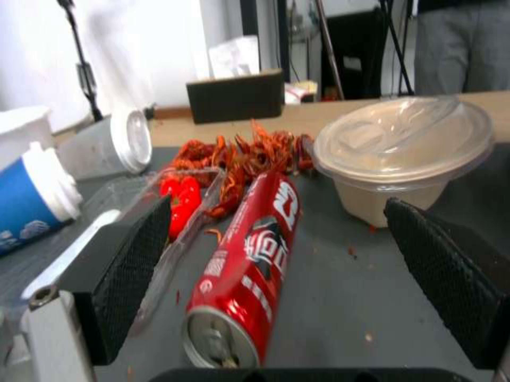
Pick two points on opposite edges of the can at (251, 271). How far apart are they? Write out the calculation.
True span ~ 5.5 cm
Edges: (208, 261), (283, 279)
Span in the image = sqrt((283 - 208)**2 + (279 - 261)**2) = 77 px
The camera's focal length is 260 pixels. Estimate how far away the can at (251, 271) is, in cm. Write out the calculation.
Distance = focal length * true span / span in the image = 260 * 5.5 / 77 = 18.6 cm
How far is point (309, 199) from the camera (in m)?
0.325
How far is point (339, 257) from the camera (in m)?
0.242
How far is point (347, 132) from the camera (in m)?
0.303
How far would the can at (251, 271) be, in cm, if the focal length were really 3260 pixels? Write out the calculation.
Distance = focal length * true span / span in the image = 3260 * 5.5 / 77 = 232.9 cm
